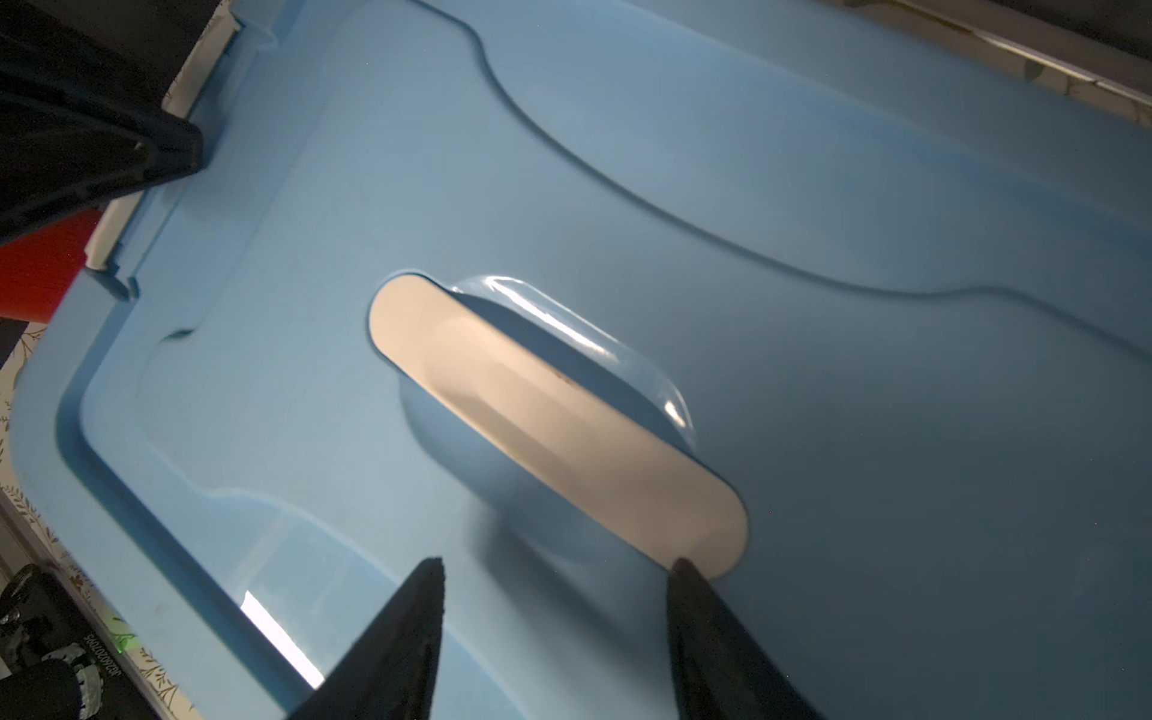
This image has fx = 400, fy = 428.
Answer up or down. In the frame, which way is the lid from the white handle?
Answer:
up
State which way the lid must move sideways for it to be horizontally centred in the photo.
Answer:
left
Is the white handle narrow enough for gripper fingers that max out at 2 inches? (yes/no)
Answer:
yes
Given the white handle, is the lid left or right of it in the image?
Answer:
right
